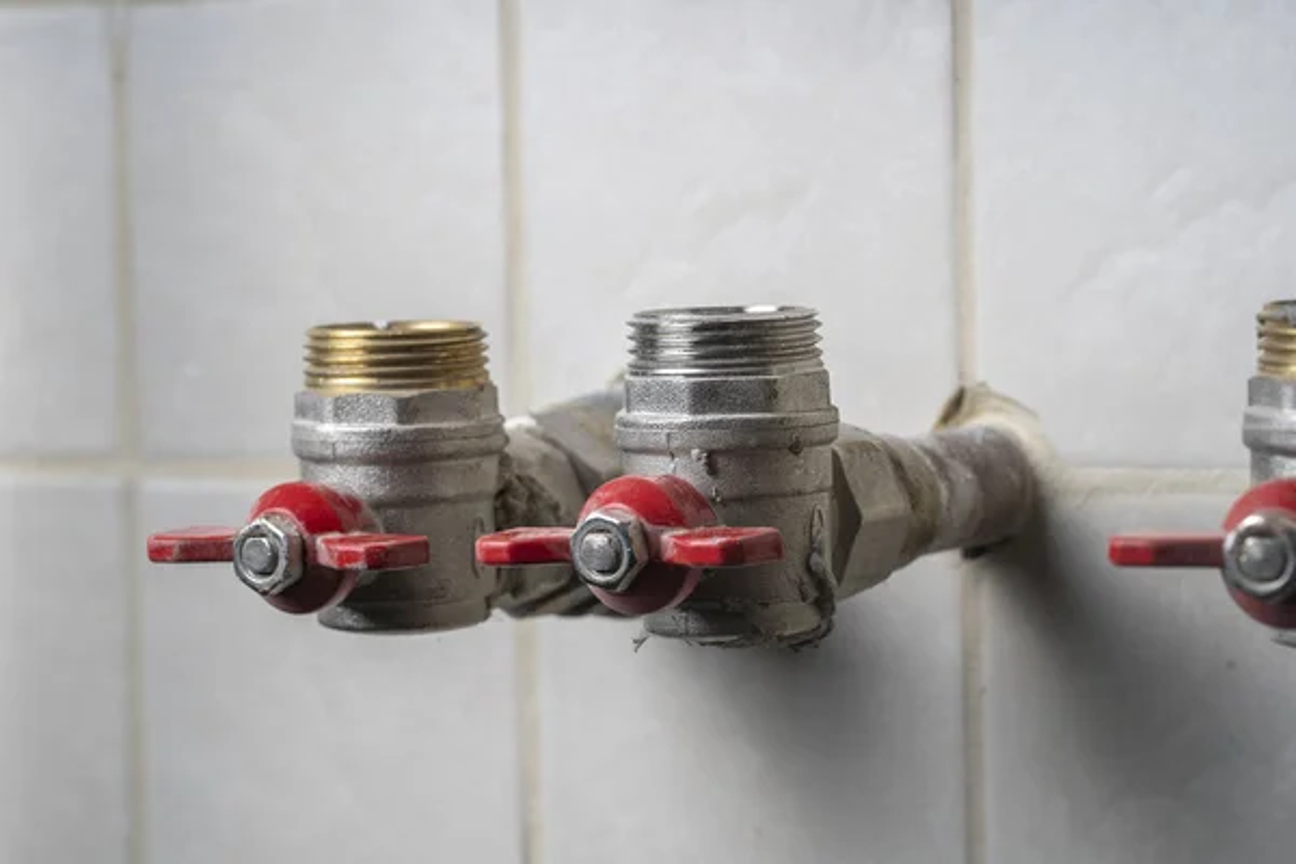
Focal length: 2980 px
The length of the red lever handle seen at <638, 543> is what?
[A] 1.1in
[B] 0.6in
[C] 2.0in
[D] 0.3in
C
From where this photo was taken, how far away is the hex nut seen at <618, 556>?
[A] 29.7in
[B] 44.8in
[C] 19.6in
C
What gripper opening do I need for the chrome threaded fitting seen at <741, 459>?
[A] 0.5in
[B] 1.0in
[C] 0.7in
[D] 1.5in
D
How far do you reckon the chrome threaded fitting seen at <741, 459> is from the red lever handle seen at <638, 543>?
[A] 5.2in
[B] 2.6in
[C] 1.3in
C
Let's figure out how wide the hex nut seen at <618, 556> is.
0.5in
